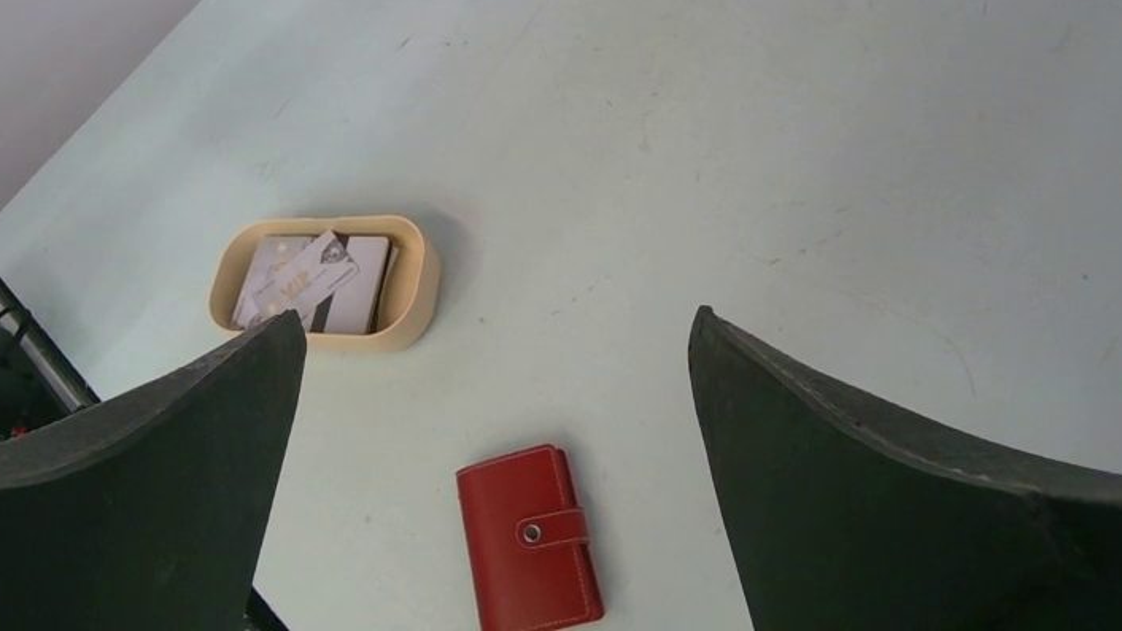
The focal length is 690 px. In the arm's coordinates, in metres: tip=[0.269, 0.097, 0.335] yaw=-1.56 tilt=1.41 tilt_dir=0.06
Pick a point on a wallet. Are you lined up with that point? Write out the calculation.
Wallet: pixel (526, 526)
Going straight down, the gripper lands at: (653, 521)
Error right in the picture ~ -0.073 m
Error up in the picture ~ -0.003 m
Picture right, in the arm's axes = (cos(yaw), sin(yaw)) = (cos(-1.56), sin(-1.56)) = (0.011, -1.000)
Picture up, in the arm's axes = (-sin(yaw), cos(yaw)) = (1.000, 0.011)
Move = error right * picture right + error up * picture up = -0.073 * (0.011, -1.000) + (-0.003) * (1.000, 0.011) = (-0.004, 0.073) m
New position = tip + move = (0.269, 0.097) + (-0.004, 0.073) = (0.265, 0.170) m
Length of the move = sqrt((-0.004)**2 + 0.073**2) = 0.073 m
Lined up (within 0.02 m)? 0.073 >= 0.02, so no
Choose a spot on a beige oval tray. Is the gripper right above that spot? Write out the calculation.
Beige oval tray: pixel (413, 277)
Going straight down, the gripper lands at: (653, 521)
Error right in the picture ~ -0.166 m
Error up in the picture ~ 0.188 m
Picture right, in the arm's axes = (cos(yaw), sin(yaw)) = (cos(-1.56), sin(-1.56)) = (0.011, -1.000)
Picture up, in the arm's axes = (-sin(yaw), cos(yaw)) = (1.000, 0.011)
Move = error right * picture right + error up * picture up = -0.166 * (0.011, -1.000) + 0.188 * (1.000, 0.011) = (0.186, 0.168) m
New position = tip + move = (0.269, 0.097) + (0.186, 0.168) = (0.455, 0.265) m
Length of the move = sqrt(0.186**2 + 0.168**2) = 0.251 m
Lined up (within 0.02 m)? 0.251 >= 0.02, so no
